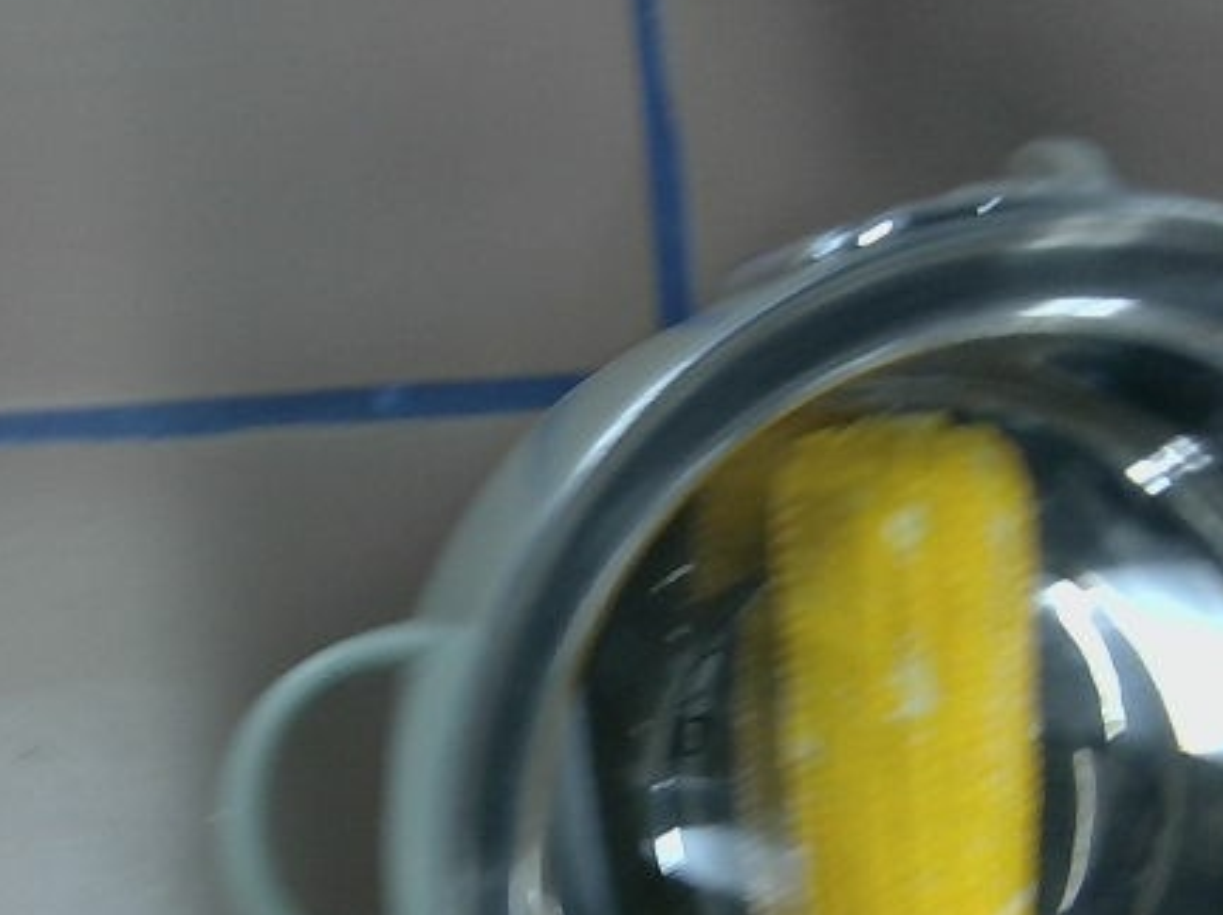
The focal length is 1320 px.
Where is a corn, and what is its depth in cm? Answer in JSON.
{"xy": [910, 871], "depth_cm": 31.1}
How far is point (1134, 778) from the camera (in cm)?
35.3
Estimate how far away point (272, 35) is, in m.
0.328
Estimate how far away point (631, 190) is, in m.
0.337
